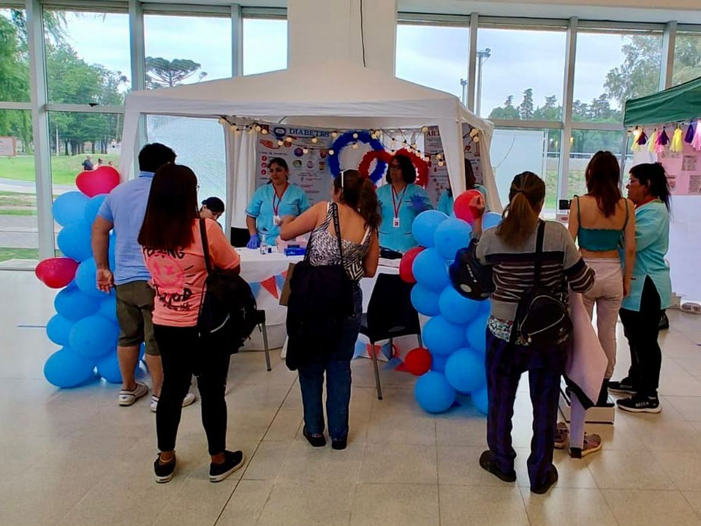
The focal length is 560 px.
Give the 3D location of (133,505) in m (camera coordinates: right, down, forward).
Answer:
(-0.82, 0.92, 2.13)

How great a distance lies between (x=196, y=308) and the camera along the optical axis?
7.07ft

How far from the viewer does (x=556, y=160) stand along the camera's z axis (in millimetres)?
7312

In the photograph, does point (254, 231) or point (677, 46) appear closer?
point (254, 231)

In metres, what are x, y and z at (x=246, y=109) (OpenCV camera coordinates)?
(-0.68, -1.01, 3.70)

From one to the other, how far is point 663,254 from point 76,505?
2924 mm

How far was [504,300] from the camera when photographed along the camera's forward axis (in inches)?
82.4

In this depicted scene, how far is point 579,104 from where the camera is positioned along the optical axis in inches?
283

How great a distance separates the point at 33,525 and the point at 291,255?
222cm

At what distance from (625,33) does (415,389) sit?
6216 millimetres

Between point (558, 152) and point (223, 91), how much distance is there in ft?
16.4

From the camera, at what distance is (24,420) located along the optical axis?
2846 mm

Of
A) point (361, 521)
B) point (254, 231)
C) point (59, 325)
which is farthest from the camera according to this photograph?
point (254, 231)

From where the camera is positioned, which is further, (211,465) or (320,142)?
(320,142)

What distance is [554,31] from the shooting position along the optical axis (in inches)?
279

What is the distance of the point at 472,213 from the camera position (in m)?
2.76

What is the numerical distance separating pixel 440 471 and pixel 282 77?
9.67ft

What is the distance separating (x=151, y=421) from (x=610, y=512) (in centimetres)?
213

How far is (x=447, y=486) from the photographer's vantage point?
229cm

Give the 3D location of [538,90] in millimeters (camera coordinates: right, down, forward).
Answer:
(2393, -2188, 7168)

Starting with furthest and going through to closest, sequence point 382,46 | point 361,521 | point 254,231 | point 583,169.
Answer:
1. point 583,169
2. point 382,46
3. point 254,231
4. point 361,521

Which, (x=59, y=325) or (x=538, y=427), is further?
(x=59, y=325)

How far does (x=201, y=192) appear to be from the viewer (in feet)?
23.9
